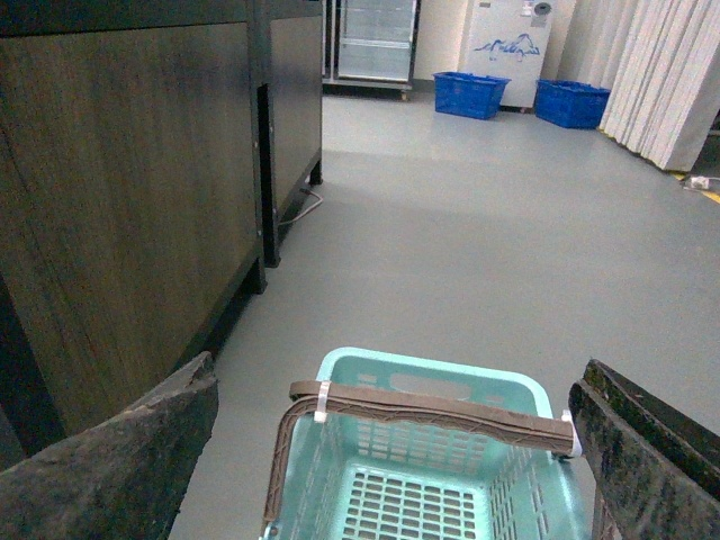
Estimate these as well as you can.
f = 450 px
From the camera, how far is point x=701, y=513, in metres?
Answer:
0.065 m
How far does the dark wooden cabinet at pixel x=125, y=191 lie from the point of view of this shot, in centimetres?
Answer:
51.2 cm
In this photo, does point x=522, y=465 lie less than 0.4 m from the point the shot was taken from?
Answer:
no
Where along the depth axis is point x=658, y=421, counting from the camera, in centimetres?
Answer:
7.8 cm
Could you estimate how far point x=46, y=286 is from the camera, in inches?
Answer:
15.8 in
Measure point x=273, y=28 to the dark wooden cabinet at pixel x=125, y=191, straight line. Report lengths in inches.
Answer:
27.7 in
